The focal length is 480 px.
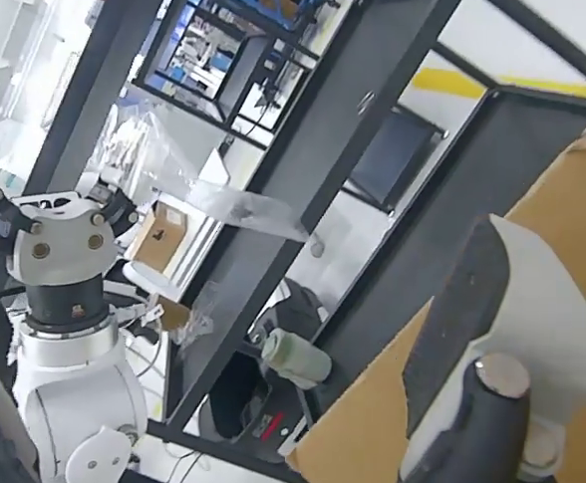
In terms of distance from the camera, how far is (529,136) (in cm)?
88.0

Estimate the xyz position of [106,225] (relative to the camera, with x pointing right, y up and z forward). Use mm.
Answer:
(-138, 7, 336)

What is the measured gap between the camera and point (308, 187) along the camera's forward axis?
682mm

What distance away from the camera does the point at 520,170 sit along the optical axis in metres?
0.87

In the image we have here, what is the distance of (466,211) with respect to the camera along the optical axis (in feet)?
3.02

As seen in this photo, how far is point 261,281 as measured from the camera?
0.68 meters

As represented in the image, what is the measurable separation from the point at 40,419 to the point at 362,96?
53.6cm

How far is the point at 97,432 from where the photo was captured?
35.5 cm

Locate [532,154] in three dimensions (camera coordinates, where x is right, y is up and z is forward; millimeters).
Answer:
(401, 140, 860)

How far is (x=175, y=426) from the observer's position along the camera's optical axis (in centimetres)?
78.9

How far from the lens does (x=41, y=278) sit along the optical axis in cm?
31.7

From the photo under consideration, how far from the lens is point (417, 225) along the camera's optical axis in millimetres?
1024

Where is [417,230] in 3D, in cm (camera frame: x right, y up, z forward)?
(23.8, 1.1, 101.7)
